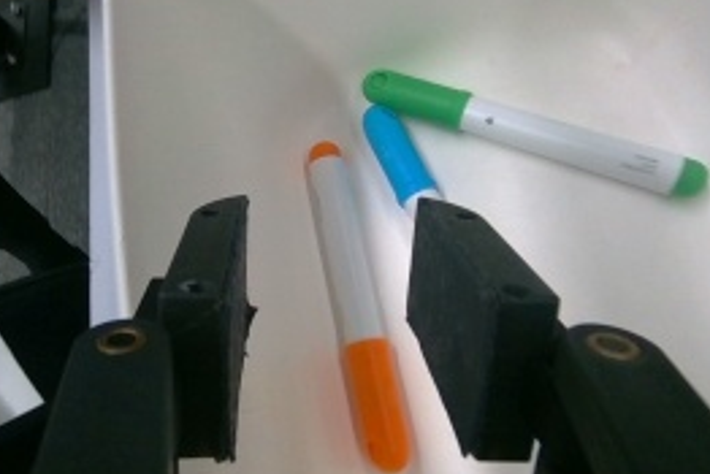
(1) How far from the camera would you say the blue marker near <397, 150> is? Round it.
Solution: 25 cm, roughly.
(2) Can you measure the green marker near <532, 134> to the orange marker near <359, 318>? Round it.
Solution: Roughly 10 cm.
